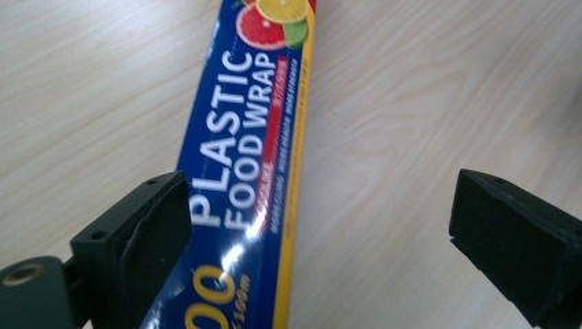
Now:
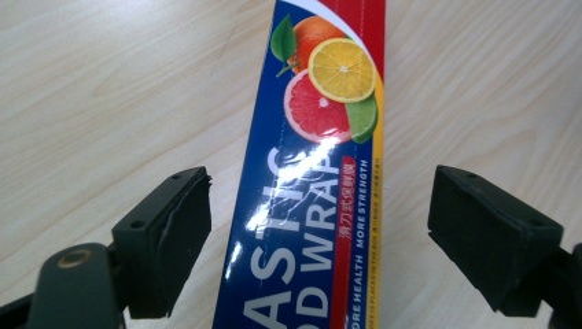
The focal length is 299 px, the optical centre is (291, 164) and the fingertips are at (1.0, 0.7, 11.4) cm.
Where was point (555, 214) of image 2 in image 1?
[480, 134]
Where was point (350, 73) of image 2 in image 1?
[288, 5]
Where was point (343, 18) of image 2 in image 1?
out of view
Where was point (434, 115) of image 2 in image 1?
[377, 60]
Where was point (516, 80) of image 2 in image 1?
[450, 33]
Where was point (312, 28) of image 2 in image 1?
out of view
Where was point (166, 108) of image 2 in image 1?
[155, 57]
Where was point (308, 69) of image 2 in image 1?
[255, 2]
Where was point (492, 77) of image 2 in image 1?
[429, 31]
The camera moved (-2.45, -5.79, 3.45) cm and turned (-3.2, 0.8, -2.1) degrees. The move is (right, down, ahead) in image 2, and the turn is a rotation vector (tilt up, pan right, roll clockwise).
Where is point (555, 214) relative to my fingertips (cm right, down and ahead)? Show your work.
In image 1: (480, 134)
Lens distortion: small
Without the rotation = (480, 134) rotated by (3.2, -0.8, 2.1) degrees = (477, 124)
Disparity in y = 124 - 214 = -90 px
Pixels from centre = 124 - 164 = -40 px
Depth = (focal length * move down - pixels from centre * move ahead) / disparity = (299 * (-5.79) - (-40) * 3.45) / (-90) = (-1731.21 - (-138)) / (-90) = -1593.21 / (-90) = 17.7 cm
Right of the camera ~ 15.8 cm
Down from the camera ~ 3.0 cm
From the fingertips = (right, down, depth) - fingertips = (15.8, 3.0, 17.7) - (1.0, 0.7, 11.4) = (14.8, 2.3, 6.3) cm
Between the fingers? no
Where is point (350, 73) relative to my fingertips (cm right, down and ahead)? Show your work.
In image 1: (288, 5)
Lens distortion: small
Without the rotation = (288, 5) rotated by (3.2, -0.8, 2.1) degrees = (290, -17)
Disparity in y = -17 - 73 = -90 px
Pixels from centre = -17 - 164 = -181 px
Depth = (focal length * move down - pixels from centre * move ahead) / disparity = (299 * (-5.79) - (-181) * 3.45) / (-90) = (-1731.21 - (-624.45)) / (-90) = -1106.76 / (-90) = 12.3 cm
Right of the camera = (x - centre x) * depth / focal length = (350 - 291) * 12.3 / 299 = 2.4 cm
Down from the camera = (y - centre y) * depth / focal length = (73 - 164) * 12.3 / 299 = -3.7 cm
From the fingertips = (right, down, depth) - fingertips = (2.4, -3.7, 12.3) - (1.0, 0.7, 11.4) = (1.4, -4.4, 0.9) cm
Between the fingers? no
